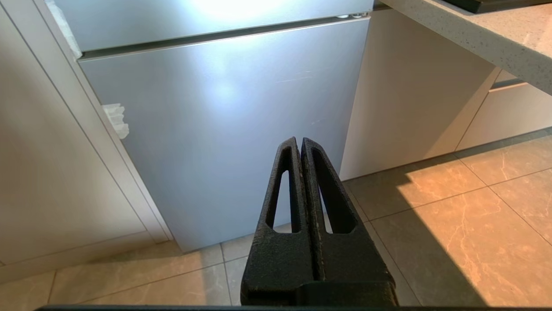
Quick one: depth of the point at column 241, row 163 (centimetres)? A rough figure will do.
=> It's about 85 centimetres away.
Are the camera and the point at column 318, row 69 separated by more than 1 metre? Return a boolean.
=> false
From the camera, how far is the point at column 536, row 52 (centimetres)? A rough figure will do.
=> The point at column 536, row 52 sits about 40 centimetres away.
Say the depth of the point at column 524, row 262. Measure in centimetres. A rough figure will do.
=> Roughly 107 centimetres.
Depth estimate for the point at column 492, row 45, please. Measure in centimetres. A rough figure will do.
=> It's about 46 centimetres away.
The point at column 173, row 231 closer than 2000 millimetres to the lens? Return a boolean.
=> true
